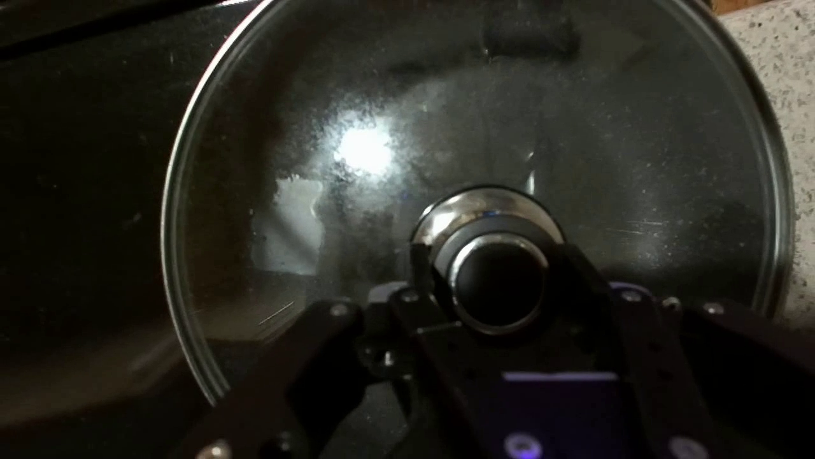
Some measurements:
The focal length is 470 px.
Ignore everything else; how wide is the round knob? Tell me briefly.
Somewhere near 3.2 cm.

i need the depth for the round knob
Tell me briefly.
Roughly 15.3 cm.

